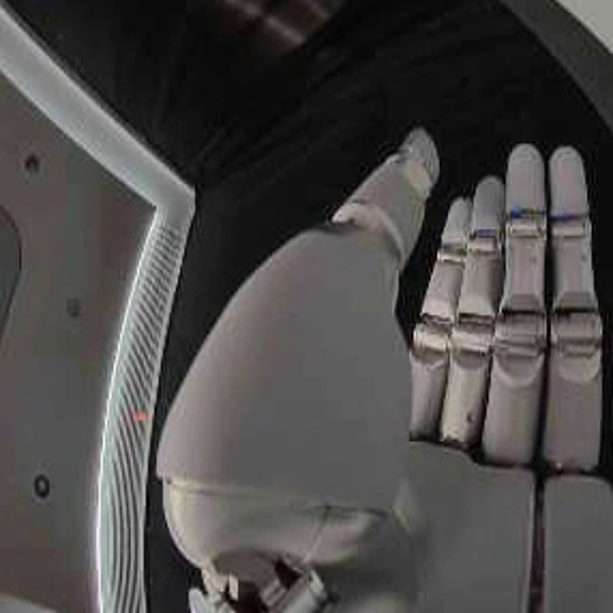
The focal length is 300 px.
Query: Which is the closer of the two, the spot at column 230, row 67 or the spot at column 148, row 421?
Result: Comparing the spot at column 230, row 67 and the spot at column 148, row 421, the smaller distance from the camera belongs to the spot at column 230, row 67.
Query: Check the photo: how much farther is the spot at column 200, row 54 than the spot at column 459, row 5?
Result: The offset in depth of the spot at column 200, row 54 relative to the spot at column 459, row 5 is 1.2 ft.
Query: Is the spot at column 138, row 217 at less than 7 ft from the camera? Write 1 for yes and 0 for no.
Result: 1
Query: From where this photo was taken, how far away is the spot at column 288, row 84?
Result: Seen from the camera, the spot at column 288, row 84 lies at a depth of 4.0 ft.
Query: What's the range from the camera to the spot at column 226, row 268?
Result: In camera coordinates, the spot at column 226, row 268 has a depth of 4.2 ft.
